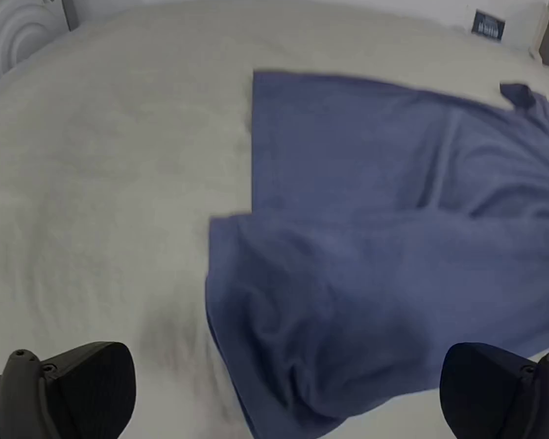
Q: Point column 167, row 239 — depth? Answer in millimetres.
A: Roughly 183 millimetres from the viewpoint.
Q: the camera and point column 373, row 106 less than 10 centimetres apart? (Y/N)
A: N.
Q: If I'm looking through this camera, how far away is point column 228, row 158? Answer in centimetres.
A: Roughly 23.2 centimetres.
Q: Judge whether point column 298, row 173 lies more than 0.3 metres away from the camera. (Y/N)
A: N.
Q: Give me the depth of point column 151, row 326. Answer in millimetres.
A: 148 millimetres.
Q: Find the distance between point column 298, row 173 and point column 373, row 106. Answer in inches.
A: It's about 5.8 inches.
